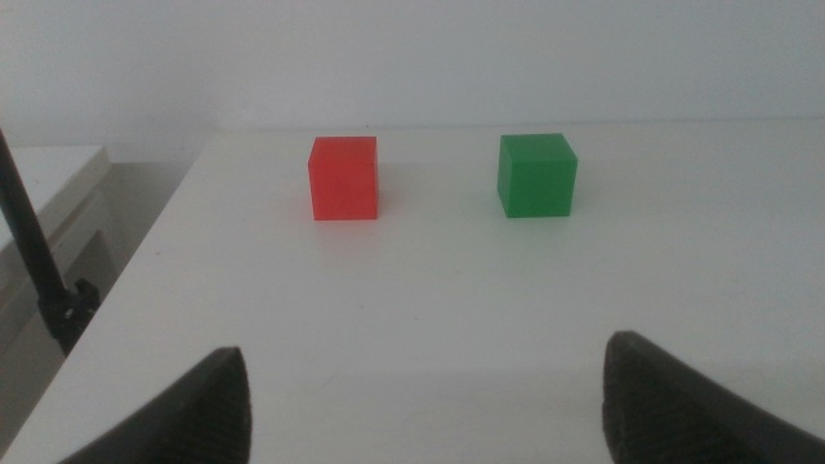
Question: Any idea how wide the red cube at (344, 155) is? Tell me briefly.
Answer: 50 mm wide.

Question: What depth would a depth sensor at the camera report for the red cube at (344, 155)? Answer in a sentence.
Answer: That's 451 mm.

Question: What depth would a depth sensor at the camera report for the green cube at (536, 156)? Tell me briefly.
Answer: Maybe 449 mm.

